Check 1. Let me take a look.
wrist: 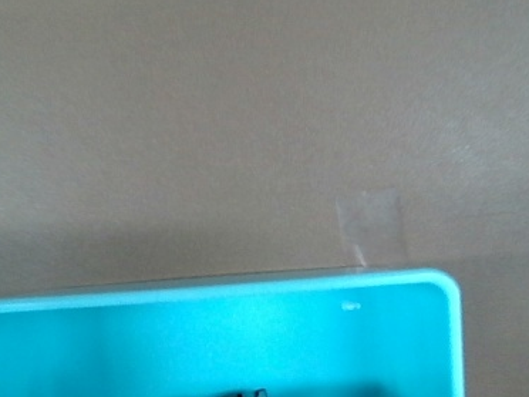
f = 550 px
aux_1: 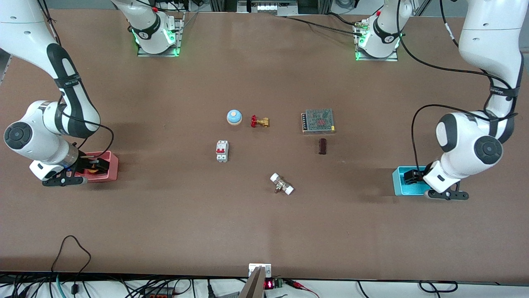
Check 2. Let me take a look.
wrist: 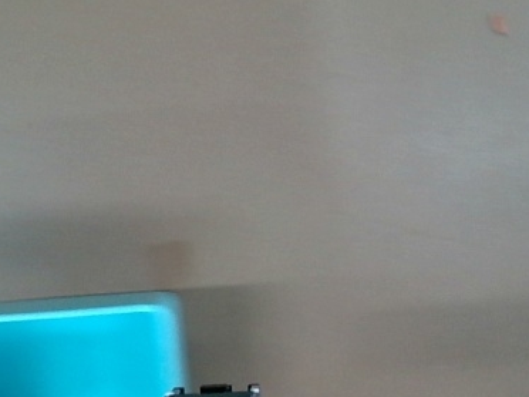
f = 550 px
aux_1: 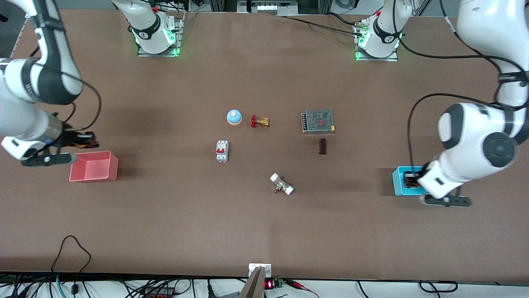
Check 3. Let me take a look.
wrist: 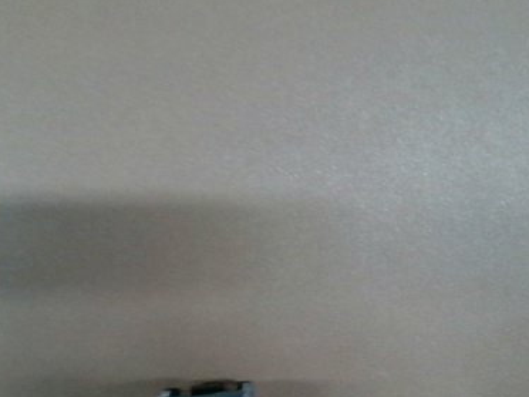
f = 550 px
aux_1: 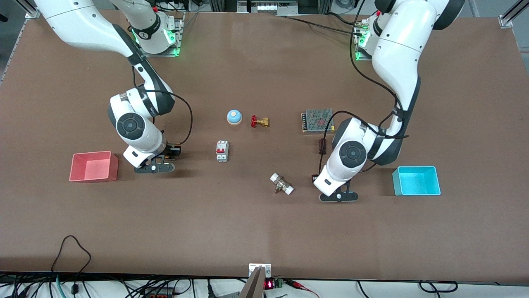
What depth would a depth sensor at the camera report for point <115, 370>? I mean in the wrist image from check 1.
0.208m
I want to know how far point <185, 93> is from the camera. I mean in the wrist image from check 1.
0.210m
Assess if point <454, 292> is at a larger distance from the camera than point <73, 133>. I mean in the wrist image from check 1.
No
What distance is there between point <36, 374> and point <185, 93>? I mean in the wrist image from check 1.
0.119m
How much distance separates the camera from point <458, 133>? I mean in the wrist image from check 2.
0.327m
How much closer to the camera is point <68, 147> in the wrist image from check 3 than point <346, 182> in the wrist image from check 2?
0.146m
